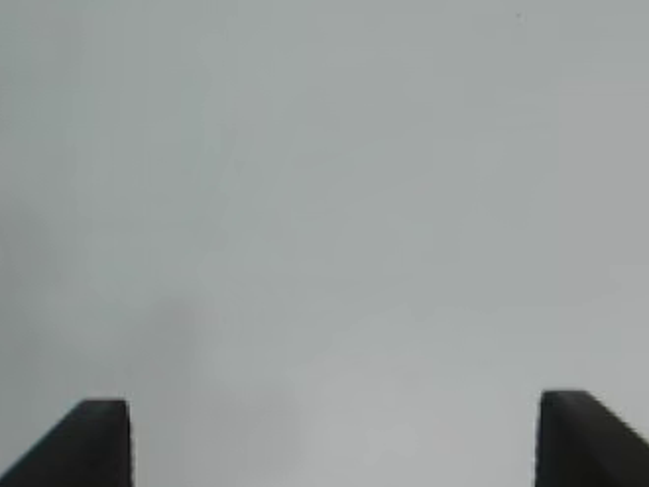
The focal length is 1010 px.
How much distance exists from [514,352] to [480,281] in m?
0.031

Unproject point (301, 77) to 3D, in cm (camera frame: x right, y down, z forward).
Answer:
(-1.0, -7.4, 44.4)

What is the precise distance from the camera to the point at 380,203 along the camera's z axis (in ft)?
1.310

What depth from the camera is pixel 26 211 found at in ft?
1.323

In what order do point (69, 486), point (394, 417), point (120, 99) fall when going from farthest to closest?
point (120, 99), point (394, 417), point (69, 486)

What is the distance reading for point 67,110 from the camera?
0.436 m

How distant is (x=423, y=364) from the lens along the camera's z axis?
356 millimetres

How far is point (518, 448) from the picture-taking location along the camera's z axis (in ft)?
1.103

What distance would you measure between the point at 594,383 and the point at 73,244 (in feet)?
0.660

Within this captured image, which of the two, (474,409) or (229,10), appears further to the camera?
(229,10)

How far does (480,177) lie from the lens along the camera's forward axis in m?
0.406

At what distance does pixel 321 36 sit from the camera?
0.459 metres

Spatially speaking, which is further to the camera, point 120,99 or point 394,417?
point 120,99

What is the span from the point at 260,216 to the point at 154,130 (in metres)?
0.068

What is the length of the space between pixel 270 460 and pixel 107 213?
127 millimetres

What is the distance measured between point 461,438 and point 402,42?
0.196m

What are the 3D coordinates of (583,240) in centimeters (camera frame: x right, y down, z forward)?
(9.9, -0.1, 38.6)

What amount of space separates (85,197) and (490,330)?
0.557 feet

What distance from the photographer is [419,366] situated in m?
0.355

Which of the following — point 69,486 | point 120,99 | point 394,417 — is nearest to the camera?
point 69,486

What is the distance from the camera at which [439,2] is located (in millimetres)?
471

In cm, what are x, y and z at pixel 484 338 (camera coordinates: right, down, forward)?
(5.7, 3.4, 36.1)

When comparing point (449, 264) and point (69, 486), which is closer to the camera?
point (69, 486)
